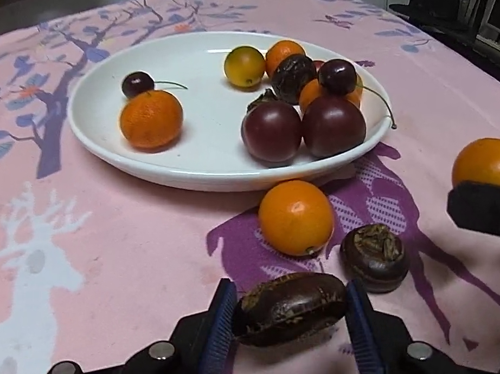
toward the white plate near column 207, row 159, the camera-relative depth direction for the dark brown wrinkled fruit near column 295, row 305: farther
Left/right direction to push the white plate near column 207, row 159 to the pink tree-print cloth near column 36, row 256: left.
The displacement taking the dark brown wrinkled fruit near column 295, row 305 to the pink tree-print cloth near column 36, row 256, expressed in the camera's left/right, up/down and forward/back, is 0.147 m left, 0.000 m up and 0.054 m forward.
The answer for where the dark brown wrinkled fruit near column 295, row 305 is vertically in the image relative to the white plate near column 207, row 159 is down.
